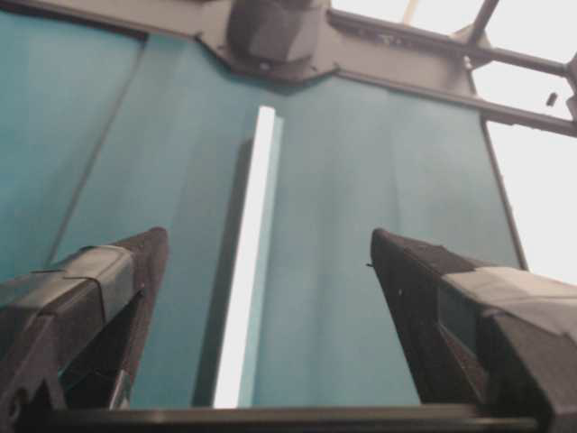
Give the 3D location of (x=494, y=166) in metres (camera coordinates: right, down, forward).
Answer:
(0.275, -0.059, 0.727)

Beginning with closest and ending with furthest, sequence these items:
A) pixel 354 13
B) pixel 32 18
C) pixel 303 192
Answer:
pixel 303 192
pixel 32 18
pixel 354 13

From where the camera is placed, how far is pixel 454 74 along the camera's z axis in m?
0.861

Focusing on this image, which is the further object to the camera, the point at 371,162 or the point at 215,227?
the point at 371,162

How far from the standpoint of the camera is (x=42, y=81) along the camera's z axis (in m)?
0.642

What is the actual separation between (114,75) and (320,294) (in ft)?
1.213

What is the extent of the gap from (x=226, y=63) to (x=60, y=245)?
13.43 inches

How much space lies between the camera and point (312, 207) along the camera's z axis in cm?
59.0

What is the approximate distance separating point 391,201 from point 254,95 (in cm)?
21.5

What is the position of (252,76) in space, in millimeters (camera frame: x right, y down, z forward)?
(-32, -172, 725)

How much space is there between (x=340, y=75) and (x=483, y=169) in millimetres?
225

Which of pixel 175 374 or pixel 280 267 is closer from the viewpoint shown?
pixel 175 374

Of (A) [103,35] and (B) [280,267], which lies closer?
(B) [280,267]

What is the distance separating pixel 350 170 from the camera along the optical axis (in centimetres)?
64.3

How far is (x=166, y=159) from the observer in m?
0.592

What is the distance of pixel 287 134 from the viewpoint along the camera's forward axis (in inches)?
26.06

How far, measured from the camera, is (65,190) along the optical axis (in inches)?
21.39

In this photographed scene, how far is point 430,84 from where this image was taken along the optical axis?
82.4 cm

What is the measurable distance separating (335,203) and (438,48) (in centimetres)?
44.0

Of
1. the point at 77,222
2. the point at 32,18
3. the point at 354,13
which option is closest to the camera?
the point at 77,222

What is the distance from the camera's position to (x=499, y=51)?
3.056 feet

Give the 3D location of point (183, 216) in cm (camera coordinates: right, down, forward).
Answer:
(-9.0, 0.3, 54.4)

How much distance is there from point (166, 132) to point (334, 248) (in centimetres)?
22.3
